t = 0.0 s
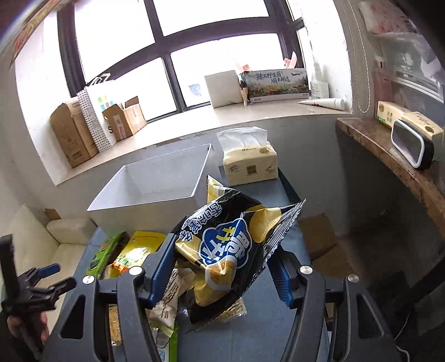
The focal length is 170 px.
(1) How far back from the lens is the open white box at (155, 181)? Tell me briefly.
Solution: Approximately 49.3 cm.
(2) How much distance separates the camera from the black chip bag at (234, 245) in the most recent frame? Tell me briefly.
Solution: About 9.4 cm from the camera.
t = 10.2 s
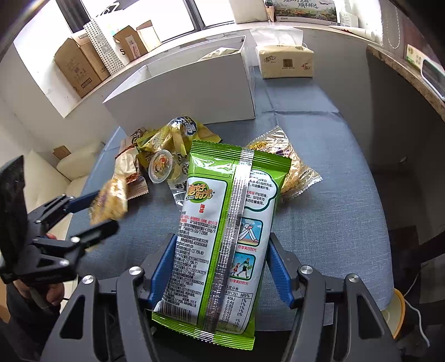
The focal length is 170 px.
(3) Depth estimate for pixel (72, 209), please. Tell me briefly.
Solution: 16.4 cm, roughly.
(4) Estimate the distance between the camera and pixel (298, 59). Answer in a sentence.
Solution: It's 27.5 cm away.
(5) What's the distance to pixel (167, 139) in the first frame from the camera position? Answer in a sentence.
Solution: It's about 52.1 cm away.
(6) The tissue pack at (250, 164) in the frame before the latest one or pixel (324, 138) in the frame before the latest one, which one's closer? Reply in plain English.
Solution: The tissue pack at (250, 164) in the frame before the latest one, I think.
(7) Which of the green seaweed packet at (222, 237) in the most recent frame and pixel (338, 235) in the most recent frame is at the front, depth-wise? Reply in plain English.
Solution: Closer: the green seaweed packet at (222, 237) in the most recent frame
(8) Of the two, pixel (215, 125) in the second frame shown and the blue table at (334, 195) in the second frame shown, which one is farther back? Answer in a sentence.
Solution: That's pixel (215, 125) in the second frame shown.
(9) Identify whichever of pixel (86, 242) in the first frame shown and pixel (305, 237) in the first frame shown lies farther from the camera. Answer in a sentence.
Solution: That would be pixel (86, 242) in the first frame shown.
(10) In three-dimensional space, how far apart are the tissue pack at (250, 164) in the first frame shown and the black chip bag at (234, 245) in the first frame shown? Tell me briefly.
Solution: Approximately 33.9 cm.
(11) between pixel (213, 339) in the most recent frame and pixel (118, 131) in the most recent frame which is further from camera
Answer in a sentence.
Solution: It would be pixel (118, 131) in the most recent frame.
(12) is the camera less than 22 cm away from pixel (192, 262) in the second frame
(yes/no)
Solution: Yes.
